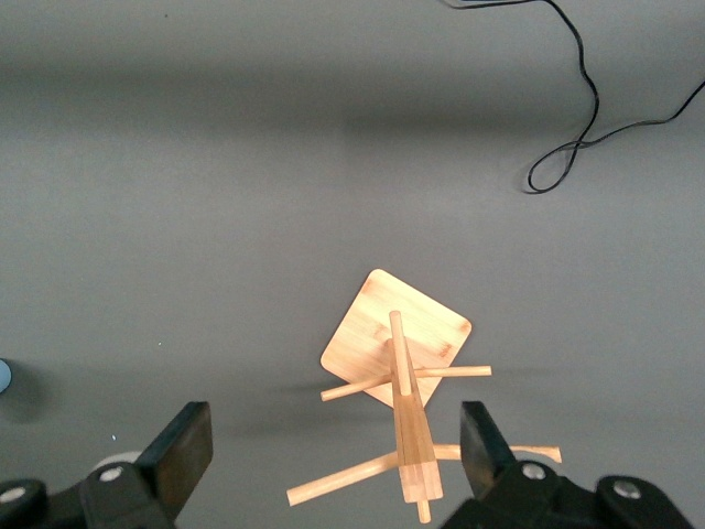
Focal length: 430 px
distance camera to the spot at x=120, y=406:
63.4 centimetres
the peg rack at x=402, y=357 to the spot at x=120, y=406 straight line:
49.0 centimetres
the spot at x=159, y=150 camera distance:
61.4 centimetres
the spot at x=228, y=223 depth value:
61.5 centimetres
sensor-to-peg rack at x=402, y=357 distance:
37.3 centimetres
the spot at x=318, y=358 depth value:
61.8 centimetres
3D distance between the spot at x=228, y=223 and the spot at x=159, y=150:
14.6 centimetres
